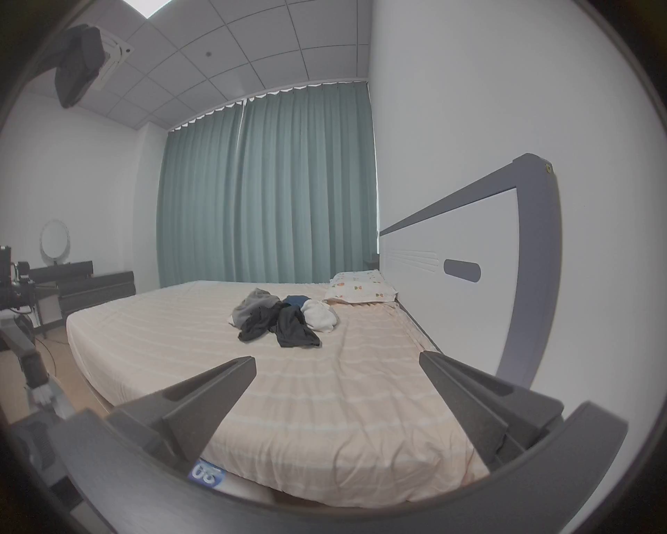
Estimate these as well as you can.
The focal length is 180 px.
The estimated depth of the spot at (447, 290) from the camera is 432 mm.
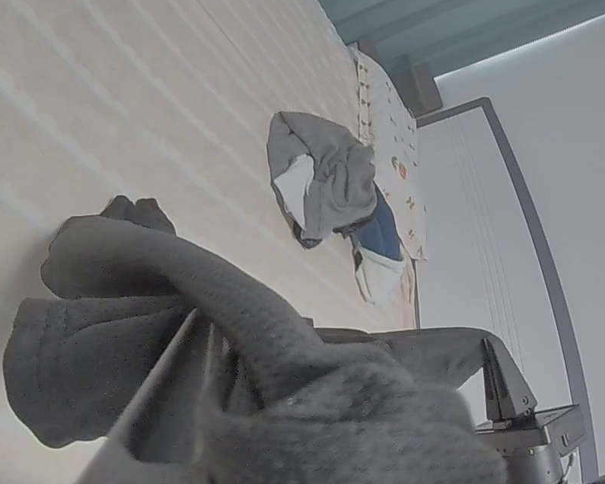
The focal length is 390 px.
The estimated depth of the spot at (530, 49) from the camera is 1610 mm.
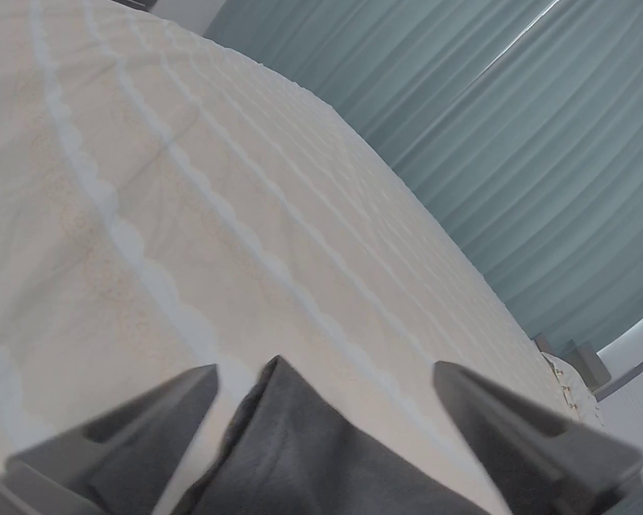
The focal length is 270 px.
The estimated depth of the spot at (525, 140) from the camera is 1004 mm.
